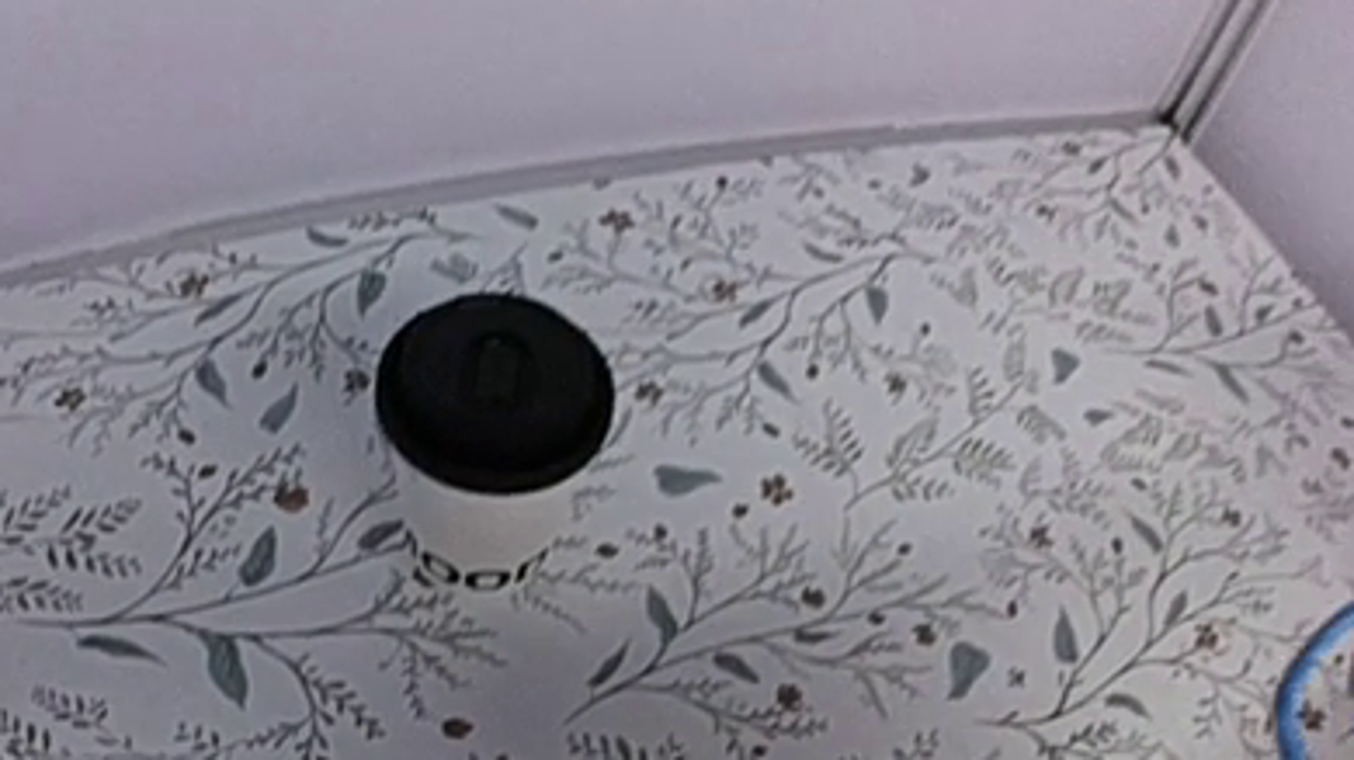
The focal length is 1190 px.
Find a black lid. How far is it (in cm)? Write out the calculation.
Position in the image: (494, 393)
Endpoints: (376, 393), (612, 393)
Span in the image = 612 − 376 = 236 px
True span ≈ 8.7 cm
Depth = focal length × true span ÷ span in the image = 1190 × 8.7 ÷ 236 = 43.9 cm
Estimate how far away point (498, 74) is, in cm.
62.8
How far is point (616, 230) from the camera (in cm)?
65.6
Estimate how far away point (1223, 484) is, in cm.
63.2
